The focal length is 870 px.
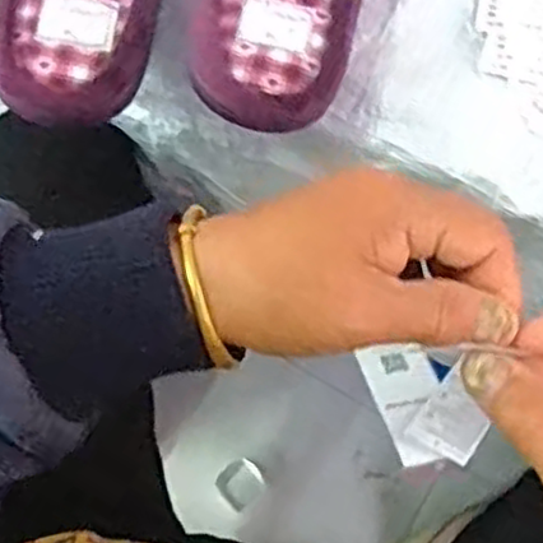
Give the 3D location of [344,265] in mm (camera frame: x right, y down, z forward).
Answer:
(25, -2, 300)

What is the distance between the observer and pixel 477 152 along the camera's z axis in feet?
1.346

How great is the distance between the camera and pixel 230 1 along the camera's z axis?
400 mm

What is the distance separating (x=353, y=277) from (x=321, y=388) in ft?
2.026

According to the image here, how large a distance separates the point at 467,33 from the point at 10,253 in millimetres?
247

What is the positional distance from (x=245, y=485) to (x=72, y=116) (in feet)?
1.883

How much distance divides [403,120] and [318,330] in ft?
0.513

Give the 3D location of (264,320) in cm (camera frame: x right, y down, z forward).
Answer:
(-0.2, 1.7, 30.3)

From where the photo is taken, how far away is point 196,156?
0.521 metres

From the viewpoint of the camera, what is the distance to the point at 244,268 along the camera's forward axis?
0.997 feet

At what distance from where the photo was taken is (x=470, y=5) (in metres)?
0.428

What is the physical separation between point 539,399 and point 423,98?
175 mm

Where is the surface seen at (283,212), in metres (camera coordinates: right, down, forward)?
(0.005, -0.022, 0.312)

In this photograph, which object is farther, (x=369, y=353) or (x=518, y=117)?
(x=369, y=353)

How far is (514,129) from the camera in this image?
41.2 cm

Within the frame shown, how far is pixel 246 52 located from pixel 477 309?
161 mm

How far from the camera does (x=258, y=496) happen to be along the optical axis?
89.1 cm

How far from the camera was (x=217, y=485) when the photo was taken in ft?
2.911

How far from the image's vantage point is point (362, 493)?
2.899 ft
